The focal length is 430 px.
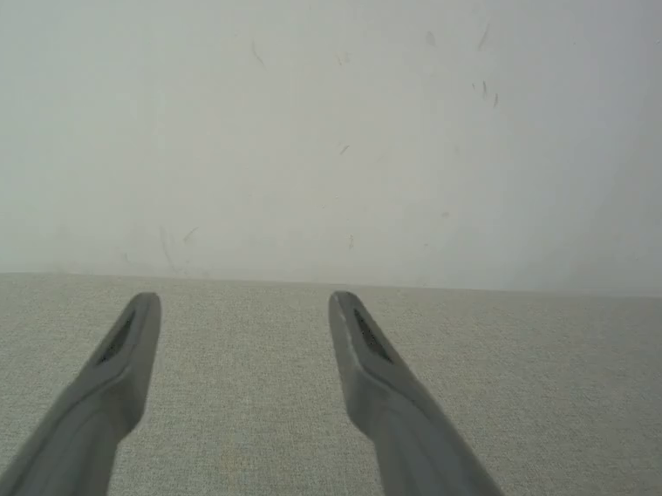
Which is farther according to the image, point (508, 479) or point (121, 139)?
point (121, 139)

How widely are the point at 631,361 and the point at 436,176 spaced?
31.3 centimetres

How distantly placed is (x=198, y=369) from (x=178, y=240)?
12.40 inches

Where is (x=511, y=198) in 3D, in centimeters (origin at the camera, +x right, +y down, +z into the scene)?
(24.4, -6.9, 63.3)

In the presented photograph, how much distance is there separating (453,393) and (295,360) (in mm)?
109

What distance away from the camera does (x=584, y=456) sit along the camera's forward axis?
26.8cm

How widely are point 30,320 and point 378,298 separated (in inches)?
12.33

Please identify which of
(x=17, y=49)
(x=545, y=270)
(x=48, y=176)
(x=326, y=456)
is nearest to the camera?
(x=326, y=456)

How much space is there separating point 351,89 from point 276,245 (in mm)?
227

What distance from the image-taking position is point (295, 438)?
0.254m

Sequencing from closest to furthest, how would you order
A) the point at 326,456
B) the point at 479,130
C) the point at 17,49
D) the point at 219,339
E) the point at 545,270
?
the point at 326,456
the point at 219,339
the point at 17,49
the point at 479,130
the point at 545,270

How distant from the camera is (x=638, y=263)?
72.9 centimetres

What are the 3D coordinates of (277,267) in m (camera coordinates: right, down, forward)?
(-0.079, 0.028, 0.619)

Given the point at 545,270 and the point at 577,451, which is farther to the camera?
the point at 545,270

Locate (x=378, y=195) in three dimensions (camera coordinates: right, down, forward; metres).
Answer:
(0.061, -0.070, 0.593)

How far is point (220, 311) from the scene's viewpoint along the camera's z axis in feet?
1.227

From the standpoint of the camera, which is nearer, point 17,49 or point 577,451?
point 577,451

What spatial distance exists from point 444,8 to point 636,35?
246 millimetres

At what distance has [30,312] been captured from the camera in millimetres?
341

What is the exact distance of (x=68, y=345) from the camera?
0.306 metres

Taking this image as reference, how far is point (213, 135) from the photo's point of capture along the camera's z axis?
1.679ft

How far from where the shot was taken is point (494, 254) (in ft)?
2.206

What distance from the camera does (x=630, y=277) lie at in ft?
2.427
